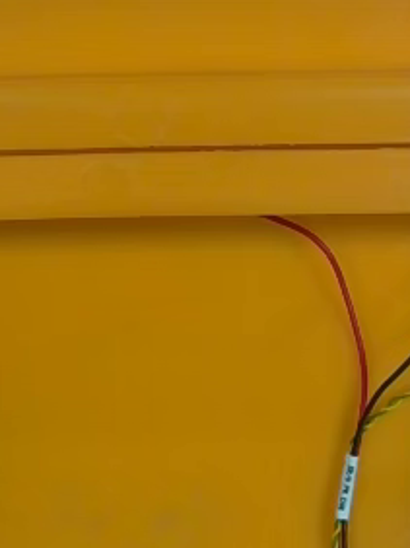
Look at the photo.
farther from viewpoint pixel [55, 245] vs pixel [257, 117] ... pixel [55, 245]
farther from viewpoint pixel [335, 325] vs pixel [381, 94] ... pixel [335, 325]
true distance pixel [55, 245] to pixel [321, 348] ... 95mm
